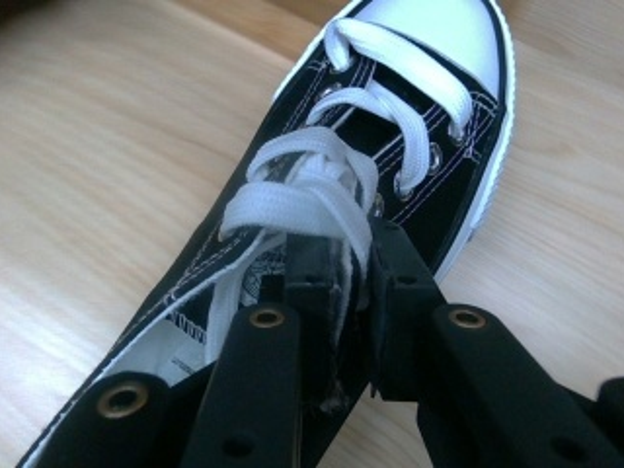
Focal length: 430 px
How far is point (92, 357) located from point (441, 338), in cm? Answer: 15.9 cm
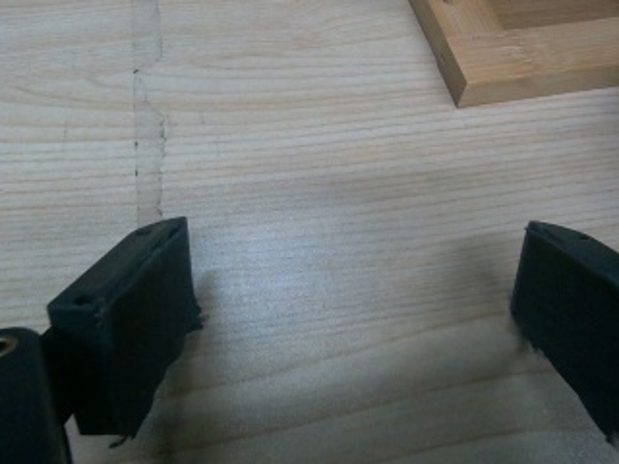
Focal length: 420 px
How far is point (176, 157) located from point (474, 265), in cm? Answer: 8.8 cm
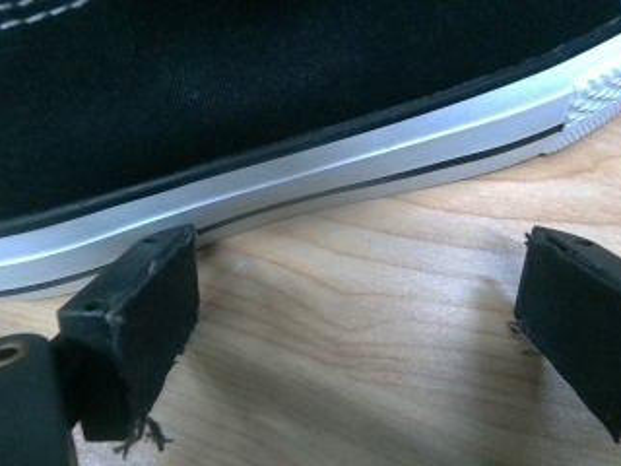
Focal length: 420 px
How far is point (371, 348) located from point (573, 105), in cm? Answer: 7.6 cm
